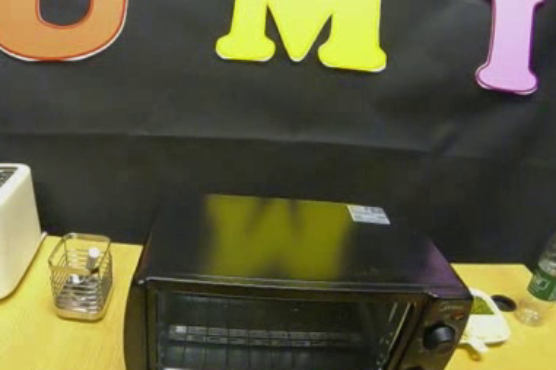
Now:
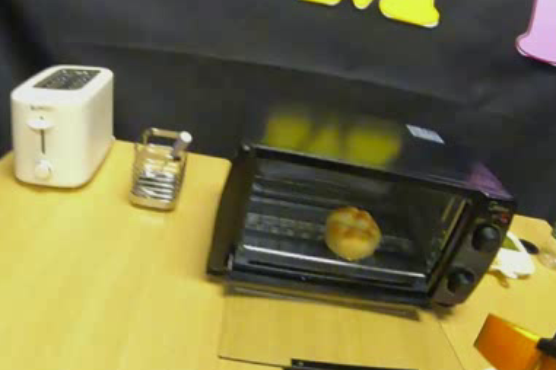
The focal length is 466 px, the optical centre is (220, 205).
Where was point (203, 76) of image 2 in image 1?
[133, 153]
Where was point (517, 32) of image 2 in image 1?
[475, 64]
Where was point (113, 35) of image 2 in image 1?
[32, 122]
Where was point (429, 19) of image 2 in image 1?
[375, 63]
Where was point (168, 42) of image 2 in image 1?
[91, 124]
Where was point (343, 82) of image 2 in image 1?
[286, 143]
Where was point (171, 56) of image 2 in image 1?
[97, 137]
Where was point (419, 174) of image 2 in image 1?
[351, 285]
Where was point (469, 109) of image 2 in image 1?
[431, 157]
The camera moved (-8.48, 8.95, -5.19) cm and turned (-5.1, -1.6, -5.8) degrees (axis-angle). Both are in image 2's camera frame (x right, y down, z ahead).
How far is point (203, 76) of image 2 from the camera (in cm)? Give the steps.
In image 1: (133, 153)
Lens distortion: too large to triangulate
Depth by eye ≈ 85.8 cm
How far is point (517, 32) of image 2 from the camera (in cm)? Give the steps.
In image 1: (475, 64)
Lens distortion: too large to triangulate
Depth by eye ≈ 77.4 cm
